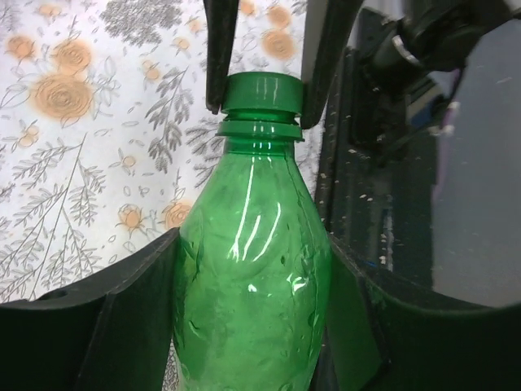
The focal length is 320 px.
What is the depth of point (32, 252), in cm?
22.5
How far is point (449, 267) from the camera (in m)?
0.330
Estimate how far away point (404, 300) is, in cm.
7.1
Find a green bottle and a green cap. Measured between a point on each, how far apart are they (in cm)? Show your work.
Green bottle: pixel (252, 277), depth ≈ 9.7 cm
Green cap: pixel (252, 90), depth ≈ 10.3 cm
Gap across the image ≈ 5.9 cm
Depth gap = 10.3 − 9.7 = 0.6 cm
Total distance = √(gap across the image² + depth gap²) = √(5.9² + 0.6²) = 5.9 cm
